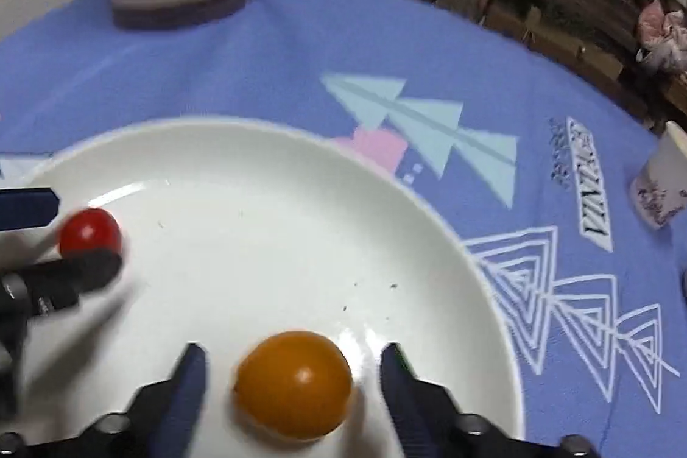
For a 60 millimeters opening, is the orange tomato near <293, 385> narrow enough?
Yes.
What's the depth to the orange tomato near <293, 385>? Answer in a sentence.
In camera coordinates, the orange tomato near <293, 385> has a depth of 11 centimeters.
